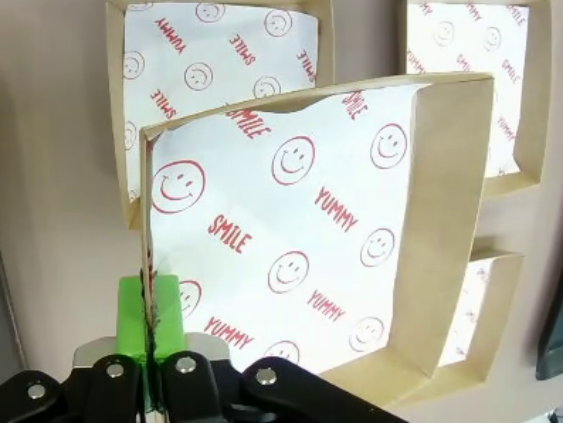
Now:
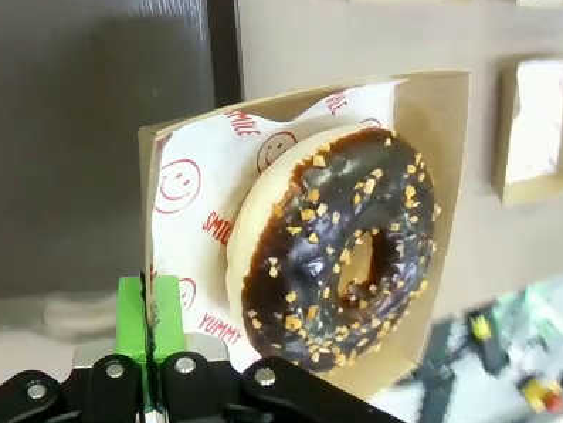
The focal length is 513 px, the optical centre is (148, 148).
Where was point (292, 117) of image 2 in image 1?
moved
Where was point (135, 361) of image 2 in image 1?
on the gripper
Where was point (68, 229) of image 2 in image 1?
out of view
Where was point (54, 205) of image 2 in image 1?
out of view
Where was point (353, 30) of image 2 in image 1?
hidden
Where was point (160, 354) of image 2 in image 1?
on the gripper
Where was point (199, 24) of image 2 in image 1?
out of view
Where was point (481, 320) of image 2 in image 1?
out of view
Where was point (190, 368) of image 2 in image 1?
on the gripper
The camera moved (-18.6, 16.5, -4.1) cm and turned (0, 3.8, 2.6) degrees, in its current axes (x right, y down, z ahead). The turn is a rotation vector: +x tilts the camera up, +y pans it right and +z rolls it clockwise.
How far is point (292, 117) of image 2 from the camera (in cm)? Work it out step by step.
Same point in image 1: it moved, so can't triangulate
Depth ≈ 15.2 cm
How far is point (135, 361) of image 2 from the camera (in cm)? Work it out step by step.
Same point in image 1: it moves with the camera, so can't triangulate
Depth ≈ 10.3 cm
